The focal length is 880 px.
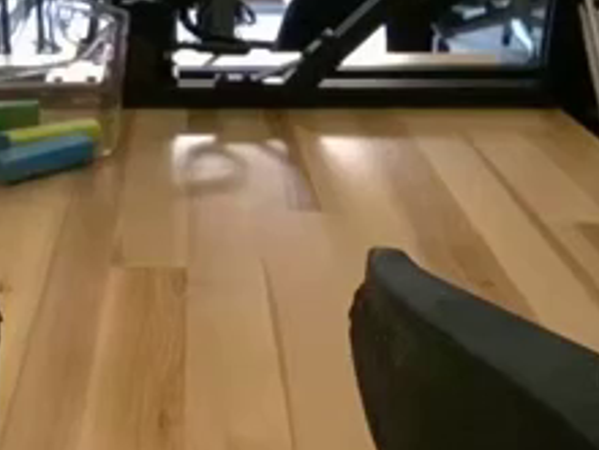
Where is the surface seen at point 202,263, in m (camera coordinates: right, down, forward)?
(-0.051, 0.020, 0.463)

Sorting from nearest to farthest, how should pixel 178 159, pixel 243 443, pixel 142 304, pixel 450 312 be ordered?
pixel 450 312, pixel 243 443, pixel 142 304, pixel 178 159

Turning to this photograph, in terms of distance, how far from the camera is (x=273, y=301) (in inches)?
17.07

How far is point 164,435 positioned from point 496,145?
33.9 cm

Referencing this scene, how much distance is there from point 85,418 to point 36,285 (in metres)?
0.109

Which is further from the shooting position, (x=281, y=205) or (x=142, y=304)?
(x=281, y=205)

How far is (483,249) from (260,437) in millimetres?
185

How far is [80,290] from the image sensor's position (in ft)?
1.433

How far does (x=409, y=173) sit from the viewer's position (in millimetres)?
569

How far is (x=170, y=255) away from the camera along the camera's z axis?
0.471 meters

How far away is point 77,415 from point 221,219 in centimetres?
18.1

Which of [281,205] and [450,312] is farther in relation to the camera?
[281,205]

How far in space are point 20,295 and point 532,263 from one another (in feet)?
0.830

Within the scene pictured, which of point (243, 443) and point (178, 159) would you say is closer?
point (243, 443)

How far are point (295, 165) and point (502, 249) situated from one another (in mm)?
147

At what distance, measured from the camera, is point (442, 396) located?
9.0 cm

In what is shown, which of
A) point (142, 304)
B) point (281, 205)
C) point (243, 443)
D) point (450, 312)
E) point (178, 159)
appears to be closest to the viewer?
point (450, 312)

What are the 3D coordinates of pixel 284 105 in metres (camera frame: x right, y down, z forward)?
(-0.014, -0.092, 0.690)

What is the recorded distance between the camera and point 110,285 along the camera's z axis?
1.445ft

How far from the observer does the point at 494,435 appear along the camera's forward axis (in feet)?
0.270

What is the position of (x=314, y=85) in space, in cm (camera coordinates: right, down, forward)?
(0.9, -10.7, 69.2)

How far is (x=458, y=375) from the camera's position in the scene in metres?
0.086

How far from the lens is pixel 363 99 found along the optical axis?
699mm
